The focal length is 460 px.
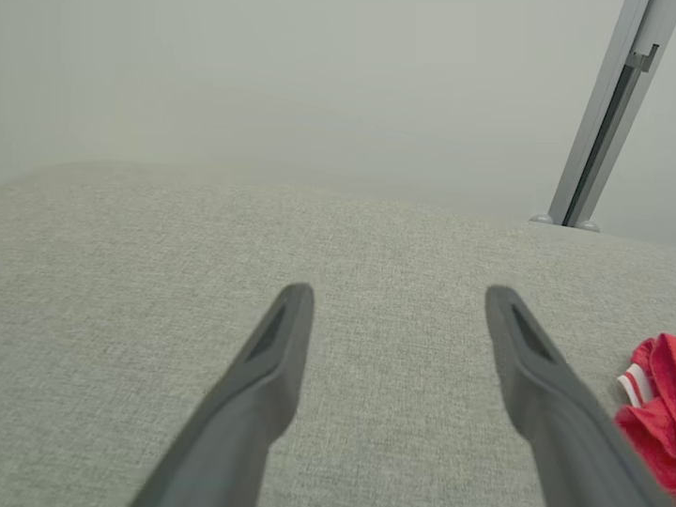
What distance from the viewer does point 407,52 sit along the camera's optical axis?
603 mm

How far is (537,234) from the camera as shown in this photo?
363 mm

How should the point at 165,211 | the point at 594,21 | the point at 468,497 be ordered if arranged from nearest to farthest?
the point at 468,497 < the point at 165,211 < the point at 594,21

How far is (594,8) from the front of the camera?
528 millimetres

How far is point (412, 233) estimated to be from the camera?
1.158ft

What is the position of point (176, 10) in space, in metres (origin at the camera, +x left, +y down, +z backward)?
(0.208, -0.316, -0.640)

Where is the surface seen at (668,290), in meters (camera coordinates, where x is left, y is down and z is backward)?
(-0.238, 0.026, -0.298)

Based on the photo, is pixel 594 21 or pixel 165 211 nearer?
pixel 165 211

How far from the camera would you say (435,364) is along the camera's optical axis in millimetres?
229

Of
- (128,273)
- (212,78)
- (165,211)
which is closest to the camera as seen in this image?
(128,273)

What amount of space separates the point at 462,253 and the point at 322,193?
14.8 centimetres

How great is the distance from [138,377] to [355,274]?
0.131m

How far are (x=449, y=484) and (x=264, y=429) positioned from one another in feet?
0.423

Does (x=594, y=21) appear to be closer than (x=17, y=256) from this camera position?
No

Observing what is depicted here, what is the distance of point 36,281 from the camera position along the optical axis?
0.936ft

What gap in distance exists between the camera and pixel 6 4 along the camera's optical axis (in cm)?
68.1

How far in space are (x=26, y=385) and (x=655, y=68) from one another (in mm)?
714

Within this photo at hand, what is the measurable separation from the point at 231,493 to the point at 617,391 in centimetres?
21.7

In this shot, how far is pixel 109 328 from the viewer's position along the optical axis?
0.820 ft

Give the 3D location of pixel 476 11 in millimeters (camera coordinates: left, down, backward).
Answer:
(-173, -304, -560)

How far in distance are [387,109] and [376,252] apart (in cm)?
38.5

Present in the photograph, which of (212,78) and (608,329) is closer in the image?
(608,329)

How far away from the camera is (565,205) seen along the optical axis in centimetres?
66.9
